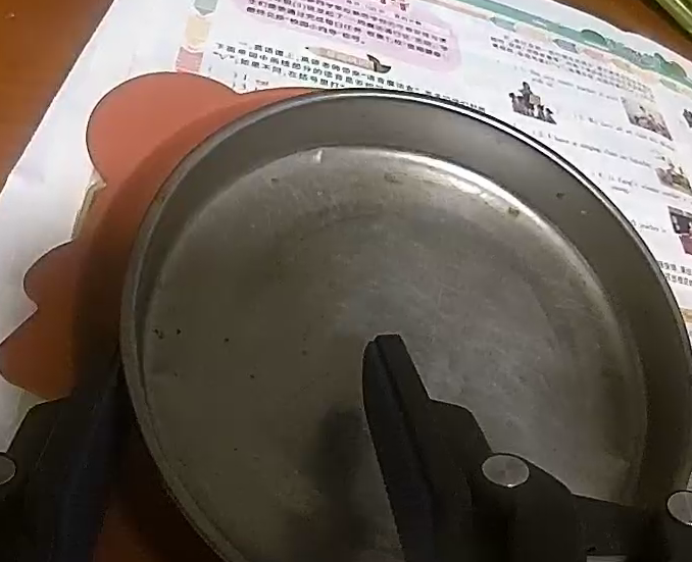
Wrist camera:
Prompt: In this picture, how far from the camera is the spot at (486, 230) in cm?
Response: 17.4 cm.

Prompt: How far is the spot at (194, 62) away from the spot at (122, 238) in cm?
Response: 10.7 cm.

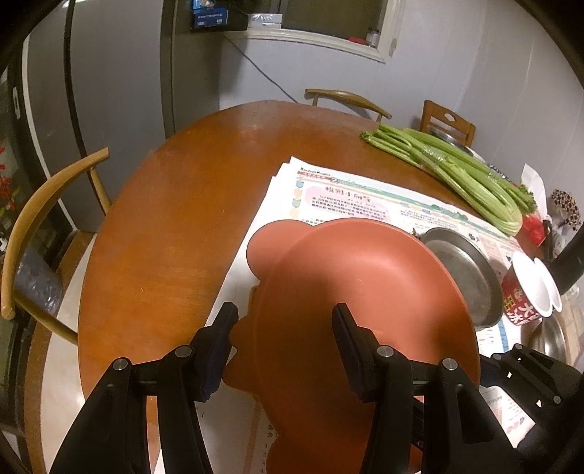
Prompt: In this picture, how far from the camera is the spot at (158, 357) in cm?
Response: 12.5 cm.

Prompt: How far is the spot at (231, 187) away from the spot at (275, 117) in cm?
Response: 30.6 cm.

